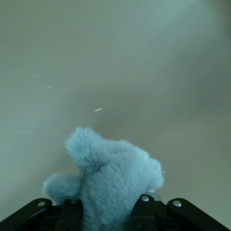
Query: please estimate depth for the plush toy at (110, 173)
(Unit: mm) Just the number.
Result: 117
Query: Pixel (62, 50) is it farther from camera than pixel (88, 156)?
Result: yes
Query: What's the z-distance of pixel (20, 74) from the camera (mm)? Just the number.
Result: 296
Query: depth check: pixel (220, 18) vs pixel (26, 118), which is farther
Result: pixel (26, 118)
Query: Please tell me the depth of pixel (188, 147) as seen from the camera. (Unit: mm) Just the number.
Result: 311
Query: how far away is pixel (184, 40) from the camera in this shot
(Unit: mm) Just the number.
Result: 265
